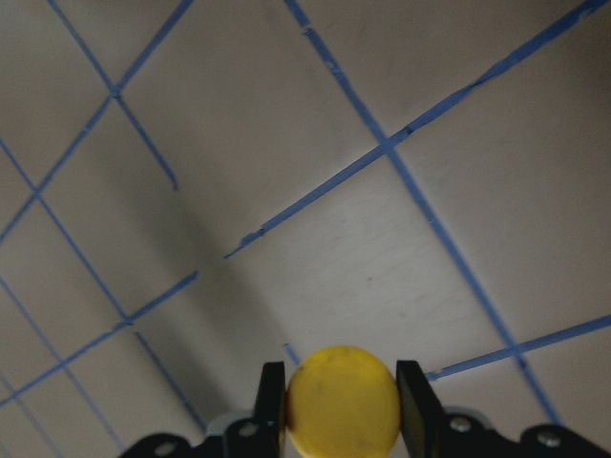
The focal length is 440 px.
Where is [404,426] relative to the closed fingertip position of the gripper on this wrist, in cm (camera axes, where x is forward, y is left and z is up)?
(-1.6, -2.0, -0.6)

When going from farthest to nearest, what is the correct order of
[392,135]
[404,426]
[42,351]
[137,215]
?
1. [42,351]
2. [137,215]
3. [392,135]
4. [404,426]

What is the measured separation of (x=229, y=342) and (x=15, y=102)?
447 mm

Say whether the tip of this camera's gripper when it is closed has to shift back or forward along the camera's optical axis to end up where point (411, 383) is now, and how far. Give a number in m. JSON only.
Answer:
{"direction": "back", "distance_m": 0.021}

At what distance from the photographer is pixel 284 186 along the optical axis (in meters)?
0.484

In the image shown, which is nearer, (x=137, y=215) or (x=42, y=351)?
(x=137, y=215)

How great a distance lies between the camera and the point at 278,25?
422 mm

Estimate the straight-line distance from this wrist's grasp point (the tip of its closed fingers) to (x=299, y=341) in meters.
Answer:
0.403

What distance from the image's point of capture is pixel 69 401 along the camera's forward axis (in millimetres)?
853

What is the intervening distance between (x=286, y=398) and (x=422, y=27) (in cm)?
33.2

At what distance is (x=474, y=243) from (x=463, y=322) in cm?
8.9

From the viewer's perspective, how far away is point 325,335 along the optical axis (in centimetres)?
53.4

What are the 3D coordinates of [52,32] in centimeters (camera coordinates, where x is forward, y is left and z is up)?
(54.3, 31.3, 24.1)

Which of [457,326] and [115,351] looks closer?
[457,326]

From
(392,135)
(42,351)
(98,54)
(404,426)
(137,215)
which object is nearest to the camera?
(404,426)

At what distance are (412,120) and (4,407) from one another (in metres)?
1.091

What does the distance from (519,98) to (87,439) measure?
95.2cm

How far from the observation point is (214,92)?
0.478 metres

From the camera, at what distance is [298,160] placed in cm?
46.5

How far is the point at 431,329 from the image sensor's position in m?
0.471

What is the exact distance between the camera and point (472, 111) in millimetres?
379

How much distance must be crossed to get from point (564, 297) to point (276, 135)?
0.317 meters

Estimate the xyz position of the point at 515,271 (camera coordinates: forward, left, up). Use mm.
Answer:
(413, -193, -39)

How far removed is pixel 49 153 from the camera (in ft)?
2.044

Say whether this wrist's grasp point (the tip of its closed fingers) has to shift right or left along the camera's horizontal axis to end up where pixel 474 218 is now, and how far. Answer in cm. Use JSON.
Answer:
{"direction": "right", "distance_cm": 14.3}

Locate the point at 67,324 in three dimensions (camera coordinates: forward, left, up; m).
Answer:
(0.761, 0.412, -0.165)

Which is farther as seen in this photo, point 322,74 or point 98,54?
point 98,54
